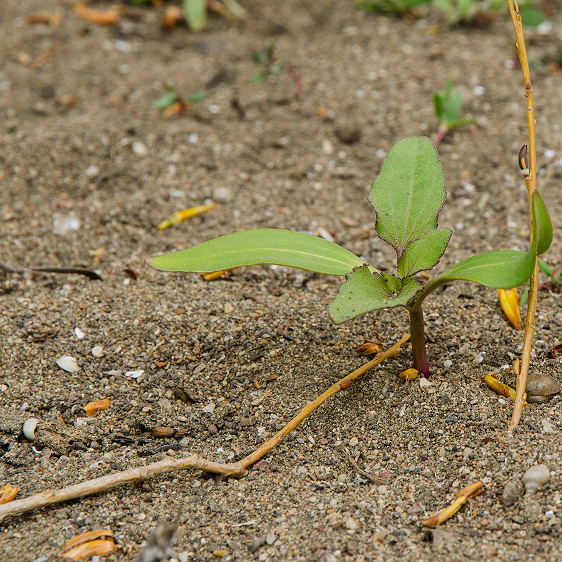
Query: How long is the small green sprout at (396,227) in centimetres?
Result: 8.7 cm.
Query: Need the elongated narrow leaf at (260,254)'s length. [centimetres]
Result: 4.6 cm.
Query: The elongated narrow leaf at (260,254) is how far from the camera in centimetres?
Result: 21.4 cm.
Query: What's the distance to the small green sprout at (396,227) from the camera position in centimetres?
Result: 22.7 cm.
Query: Where along the depth axis is the orange petal on sand at (454,505), counting from the camera in centimetres?
Result: 21.1 cm.
